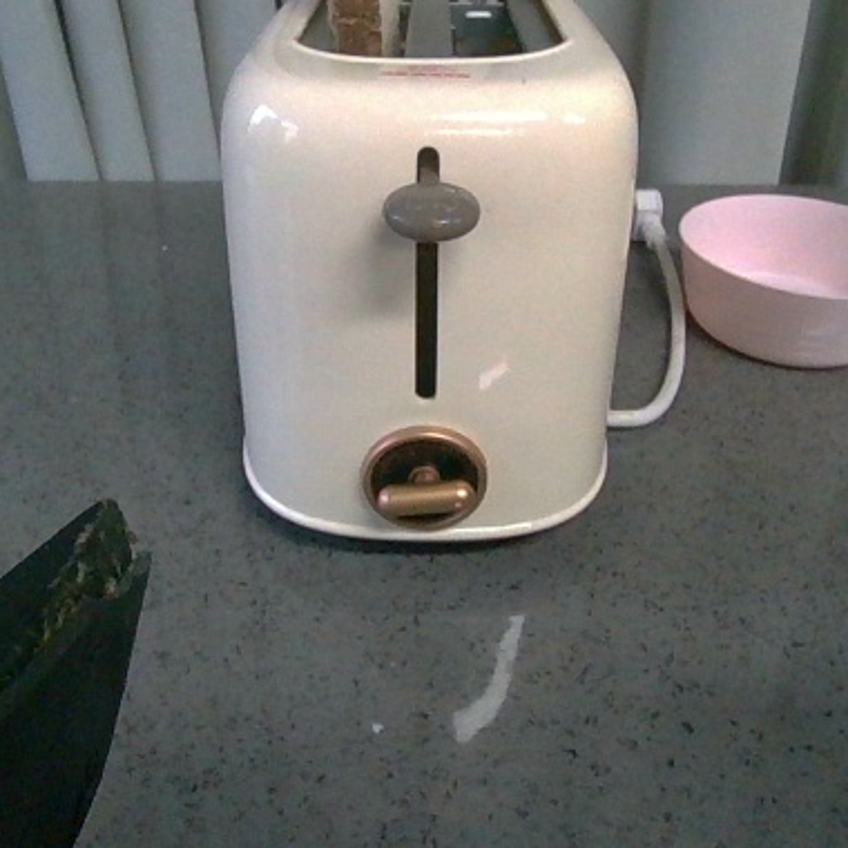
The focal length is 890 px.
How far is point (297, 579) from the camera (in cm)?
30.0
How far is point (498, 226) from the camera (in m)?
0.245
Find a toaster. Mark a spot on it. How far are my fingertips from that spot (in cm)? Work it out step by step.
Where the fingertips would meet: at (495, 487), depth ≈ 10.2 cm
Toaster: at (429, 201), depth ≈ 21.8 cm
Ahead = object depth - fingertip depth = 21.8 - 10.2 = 11.6 cm
Right of the fingertips ≈ -0.4 cm
Down from the fingertips ≈ -4.9 cm
Total distance = √(ahead² + right² + down²) = √(11.6² + (-0.4)² + (-4.9)²) = 12.6 cm
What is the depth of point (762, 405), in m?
0.388
